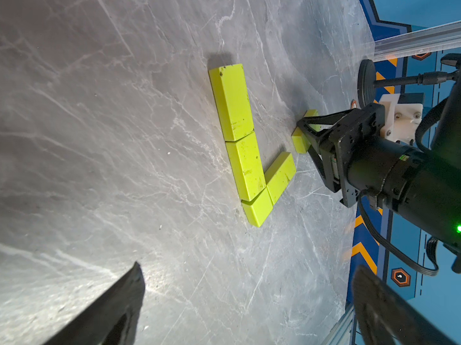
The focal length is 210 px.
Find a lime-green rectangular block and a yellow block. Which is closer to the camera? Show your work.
Lime-green rectangular block: pixel (281, 171), depth ≈ 25.9 cm
Yellow block: pixel (228, 82), depth ≈ 18.3 cm
Compare the depths: 18.3 < 25.9
Closer: yellow block
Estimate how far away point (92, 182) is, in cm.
12.6
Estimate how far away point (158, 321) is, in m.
0.17
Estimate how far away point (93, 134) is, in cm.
12.5
